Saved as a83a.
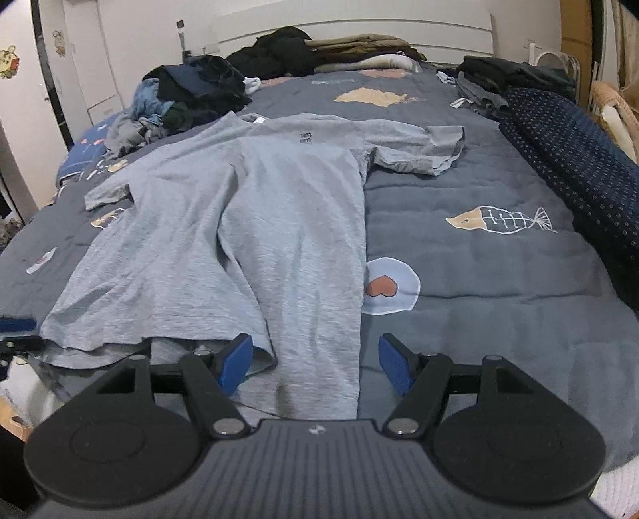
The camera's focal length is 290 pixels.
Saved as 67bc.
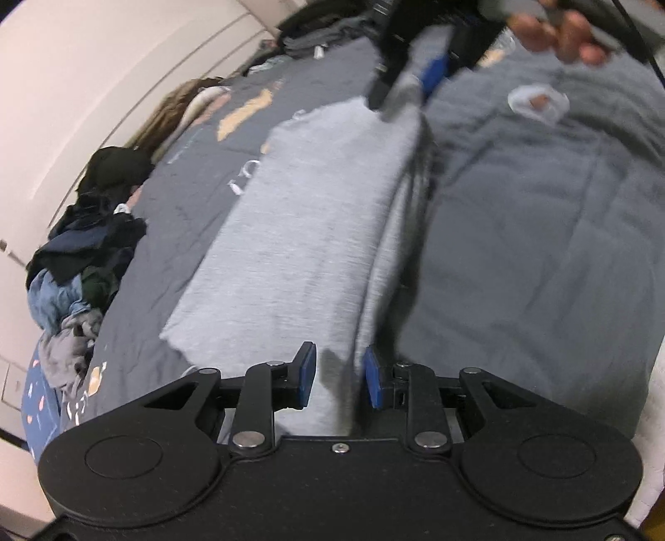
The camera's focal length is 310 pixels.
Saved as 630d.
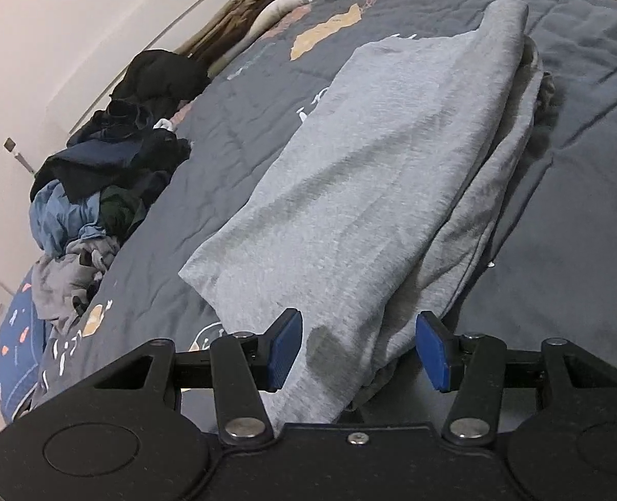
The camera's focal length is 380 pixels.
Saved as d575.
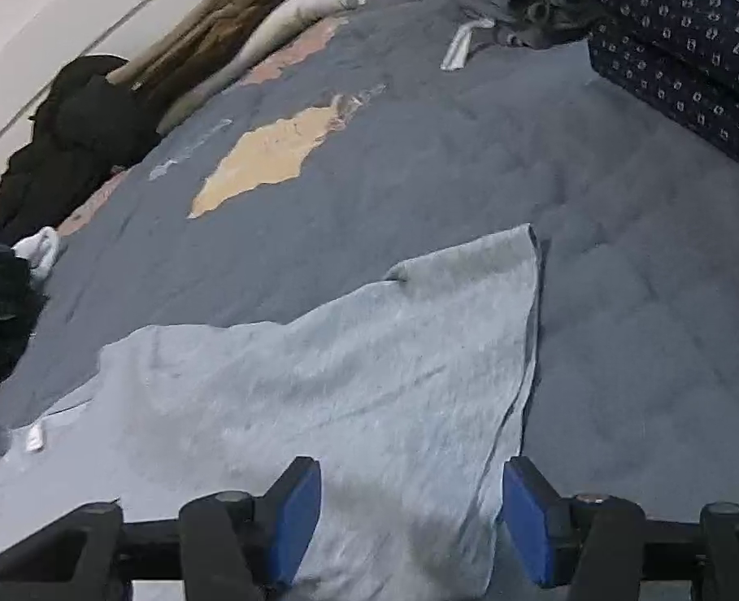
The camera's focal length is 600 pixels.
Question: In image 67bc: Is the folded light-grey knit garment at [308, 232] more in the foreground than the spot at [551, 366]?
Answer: No.

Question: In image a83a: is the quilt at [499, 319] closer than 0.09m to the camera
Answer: No.

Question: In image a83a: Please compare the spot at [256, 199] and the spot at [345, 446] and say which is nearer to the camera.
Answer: The spot at [345, 446].

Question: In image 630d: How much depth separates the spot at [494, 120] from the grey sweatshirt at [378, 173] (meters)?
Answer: Approximately 0.049m.

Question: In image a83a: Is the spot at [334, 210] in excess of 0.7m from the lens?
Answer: No.

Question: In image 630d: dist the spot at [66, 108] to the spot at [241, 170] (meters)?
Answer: Approximately 1.590m.

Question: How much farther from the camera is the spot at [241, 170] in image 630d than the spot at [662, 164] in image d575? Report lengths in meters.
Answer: 0.222m.

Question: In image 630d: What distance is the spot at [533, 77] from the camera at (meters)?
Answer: Approximately 0.189m.

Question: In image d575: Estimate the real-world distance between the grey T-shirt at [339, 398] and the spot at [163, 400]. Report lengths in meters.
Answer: Approximately 0.142m.

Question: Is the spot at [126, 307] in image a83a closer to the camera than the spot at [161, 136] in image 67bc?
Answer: Yes.

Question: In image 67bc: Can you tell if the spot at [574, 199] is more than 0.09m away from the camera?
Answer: Yes.

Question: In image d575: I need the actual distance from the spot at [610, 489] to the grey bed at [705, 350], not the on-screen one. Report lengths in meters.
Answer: Approximately 0.059m.

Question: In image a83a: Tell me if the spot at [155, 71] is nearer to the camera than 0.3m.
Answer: No.

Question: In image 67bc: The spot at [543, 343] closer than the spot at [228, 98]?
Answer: Yes.

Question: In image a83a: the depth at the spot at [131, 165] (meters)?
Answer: Approximately 0.515m.

